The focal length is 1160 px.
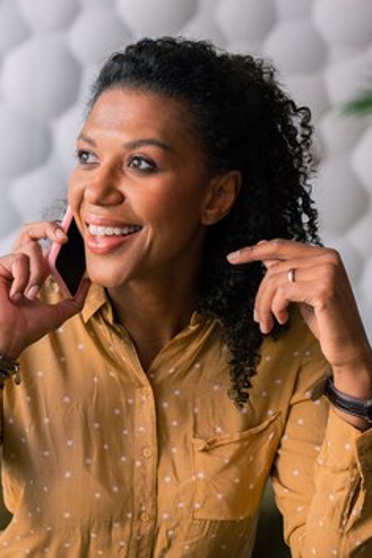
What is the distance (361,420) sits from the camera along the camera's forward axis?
1559mm

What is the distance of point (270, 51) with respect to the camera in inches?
155

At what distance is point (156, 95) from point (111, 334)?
361mm

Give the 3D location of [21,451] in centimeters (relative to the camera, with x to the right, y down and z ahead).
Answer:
(-24, 25, 169)

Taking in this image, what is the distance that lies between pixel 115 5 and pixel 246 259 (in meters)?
2.44

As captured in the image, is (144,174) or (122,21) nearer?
(144,174)

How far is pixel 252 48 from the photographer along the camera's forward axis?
394 cm

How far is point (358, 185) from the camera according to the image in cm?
407

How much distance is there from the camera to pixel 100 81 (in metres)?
1.79

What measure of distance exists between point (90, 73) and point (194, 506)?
243 cm

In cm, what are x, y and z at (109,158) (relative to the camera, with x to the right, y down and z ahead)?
(-11, -17, 166)

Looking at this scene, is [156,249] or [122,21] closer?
[156,249]

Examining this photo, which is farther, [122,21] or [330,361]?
[122,21]

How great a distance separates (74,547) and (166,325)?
0.36m

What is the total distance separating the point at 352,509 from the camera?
5.16 feet

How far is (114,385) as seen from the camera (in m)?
1.71

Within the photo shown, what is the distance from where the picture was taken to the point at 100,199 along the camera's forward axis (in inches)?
63.7

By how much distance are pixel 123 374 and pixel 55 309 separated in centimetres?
15

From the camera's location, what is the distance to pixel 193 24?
3.90 metres

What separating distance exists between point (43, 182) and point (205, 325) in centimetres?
233

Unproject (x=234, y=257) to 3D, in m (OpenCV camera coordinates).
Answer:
(0.07, -0.03, 1.61)
